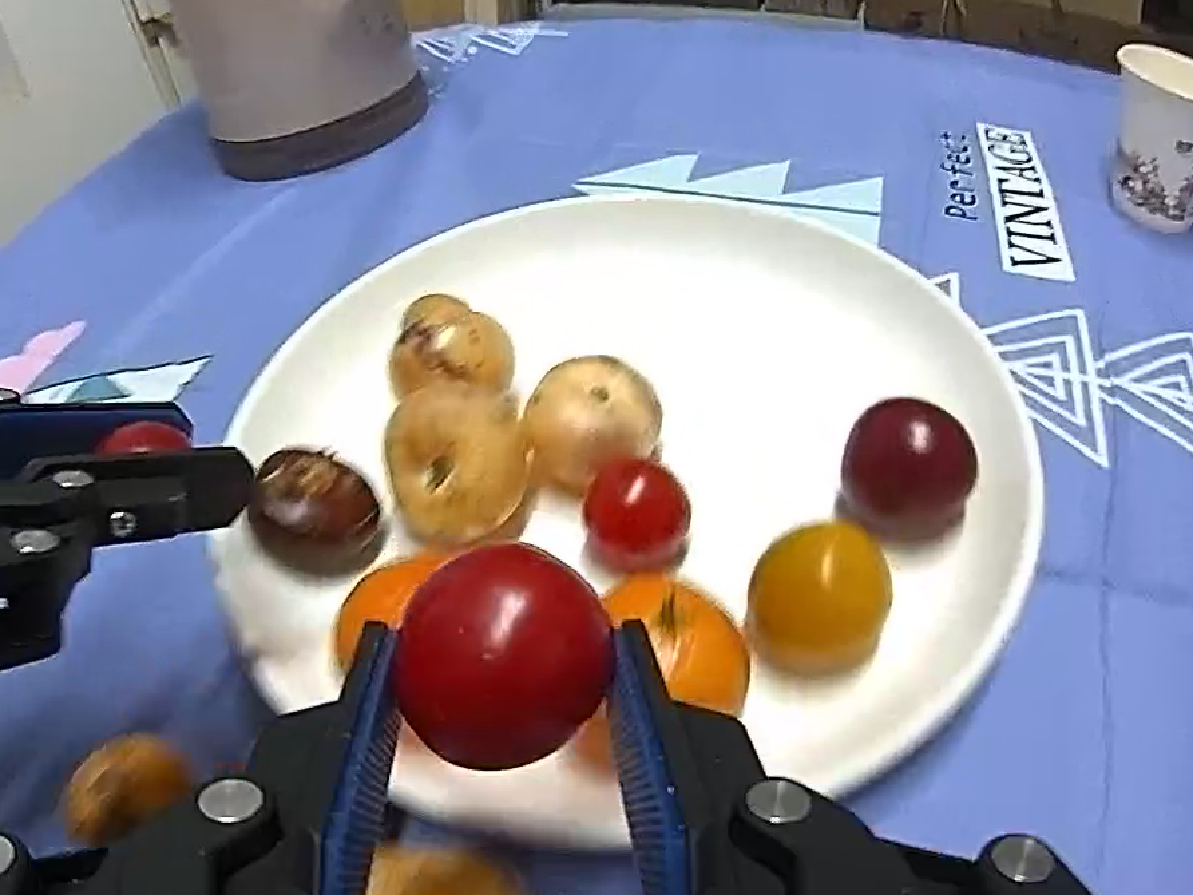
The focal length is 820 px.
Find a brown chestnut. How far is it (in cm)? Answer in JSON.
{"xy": [314, 513], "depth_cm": 24.0}
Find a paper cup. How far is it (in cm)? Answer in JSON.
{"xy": [1148, 193], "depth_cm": 31.3}
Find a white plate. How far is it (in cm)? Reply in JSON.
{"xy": [768, 327], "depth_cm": 30.0}
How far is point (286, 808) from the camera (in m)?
0.076
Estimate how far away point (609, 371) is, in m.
0.255
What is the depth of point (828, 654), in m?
0.187
